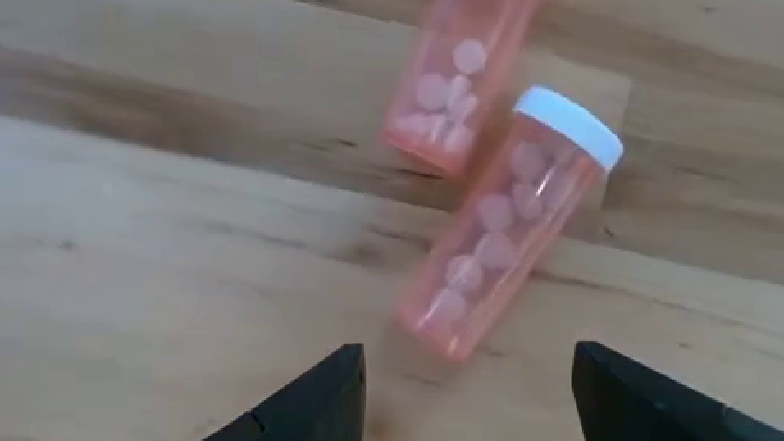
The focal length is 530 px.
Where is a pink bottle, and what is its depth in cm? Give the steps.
Pixel: (556, 158)
Endpoints: (420, 339), (583, 110)
Span in pixels = sqrt((583 - 420)**2 + (339 - 110)**2) = 281 px
Real span ~ 7.0 cm
Distance = focal length * real span / span in pixels = 530 * 7.0 / 281 = 13.2 cm
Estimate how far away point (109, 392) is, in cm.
14.8
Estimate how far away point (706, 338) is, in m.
0.14
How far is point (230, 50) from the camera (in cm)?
13.7
